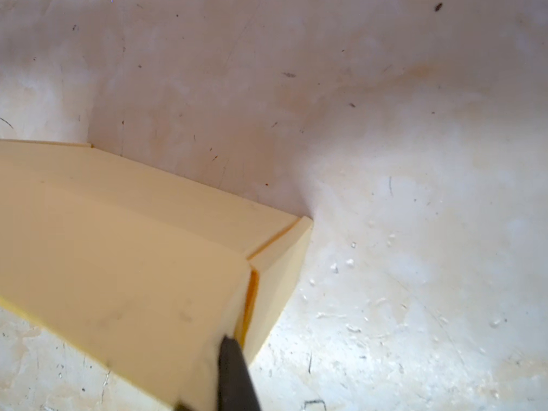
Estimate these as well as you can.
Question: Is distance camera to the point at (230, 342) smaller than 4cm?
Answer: no

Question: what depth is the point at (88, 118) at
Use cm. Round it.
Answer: 22

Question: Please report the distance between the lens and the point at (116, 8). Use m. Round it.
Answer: 0.20

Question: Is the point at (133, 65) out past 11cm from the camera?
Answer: yes

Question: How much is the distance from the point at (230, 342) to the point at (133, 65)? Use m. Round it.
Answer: 0.18

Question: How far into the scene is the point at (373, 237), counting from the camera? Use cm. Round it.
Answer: 19

